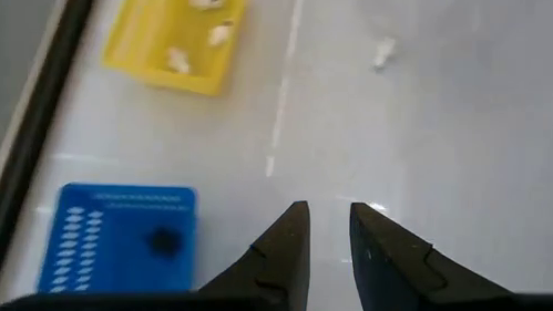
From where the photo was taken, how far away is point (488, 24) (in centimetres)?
38.6

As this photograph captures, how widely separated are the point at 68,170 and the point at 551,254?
471 millimetres

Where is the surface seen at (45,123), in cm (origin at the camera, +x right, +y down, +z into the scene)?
(-23.7, -3.3, 38.2)

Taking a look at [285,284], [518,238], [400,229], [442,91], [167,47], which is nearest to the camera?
[285,284]

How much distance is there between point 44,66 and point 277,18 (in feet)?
0.830

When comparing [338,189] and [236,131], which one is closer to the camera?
[338,189]

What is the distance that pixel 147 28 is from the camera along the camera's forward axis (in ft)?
1.261

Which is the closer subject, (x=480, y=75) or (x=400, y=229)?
(x=400, y=229)

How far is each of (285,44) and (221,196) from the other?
0.178 meters

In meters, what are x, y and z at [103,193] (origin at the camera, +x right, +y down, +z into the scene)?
(-0.143, 0.031, 0.305)

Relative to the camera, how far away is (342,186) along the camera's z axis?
13.59 inches

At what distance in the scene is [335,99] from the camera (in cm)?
37.2

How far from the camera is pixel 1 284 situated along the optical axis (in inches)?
13.42

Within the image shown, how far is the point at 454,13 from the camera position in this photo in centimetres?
39.2

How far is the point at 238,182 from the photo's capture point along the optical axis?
35.4 cm

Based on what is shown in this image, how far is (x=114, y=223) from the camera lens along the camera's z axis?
0.344 meters

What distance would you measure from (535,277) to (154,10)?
461 mm

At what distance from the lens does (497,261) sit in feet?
1.037

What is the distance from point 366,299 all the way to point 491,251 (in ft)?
0.977

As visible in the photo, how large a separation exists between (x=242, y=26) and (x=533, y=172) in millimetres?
340

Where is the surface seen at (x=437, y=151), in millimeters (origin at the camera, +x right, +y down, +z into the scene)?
(161, -4, 349)

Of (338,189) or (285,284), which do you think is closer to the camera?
(285,284)

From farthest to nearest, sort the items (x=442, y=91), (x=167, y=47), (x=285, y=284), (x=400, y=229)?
(x=167, y=47)
(x=442, y=91)
(x=400, y=229)
(x=285, y=284)
